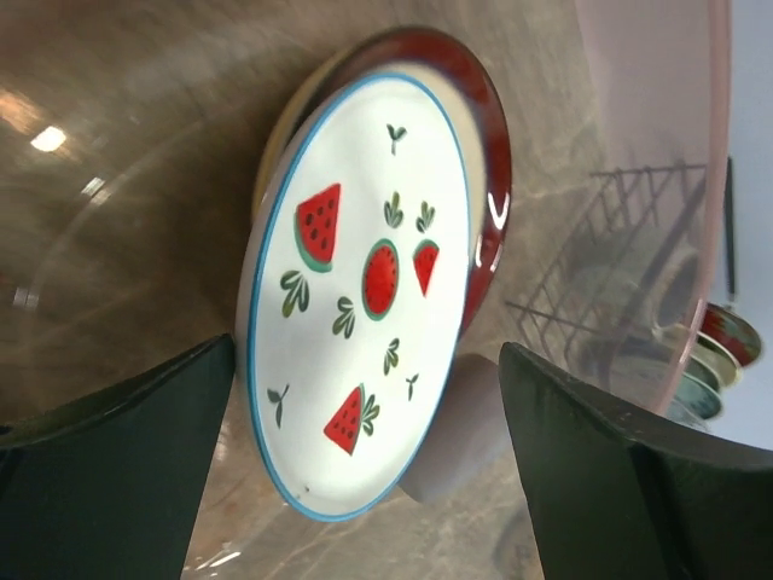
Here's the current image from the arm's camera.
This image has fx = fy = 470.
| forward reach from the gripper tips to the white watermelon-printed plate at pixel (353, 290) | 0.055m. |
